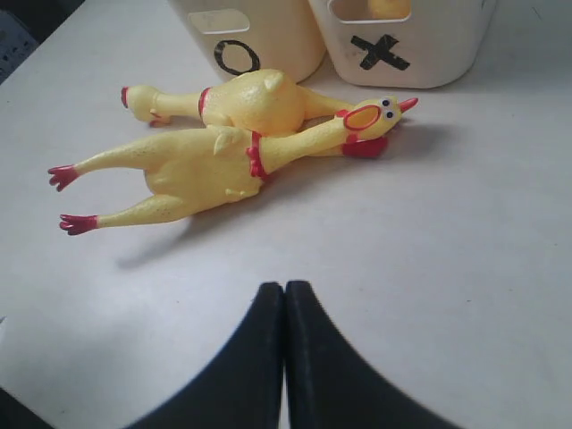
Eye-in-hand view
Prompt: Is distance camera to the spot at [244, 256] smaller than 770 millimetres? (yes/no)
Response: yes

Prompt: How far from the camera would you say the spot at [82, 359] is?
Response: Estimated at 427 millimetres.

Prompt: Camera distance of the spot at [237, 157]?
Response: I'd say 436 millimetres.

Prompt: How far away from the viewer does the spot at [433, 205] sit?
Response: Roughly 392 millimetres.

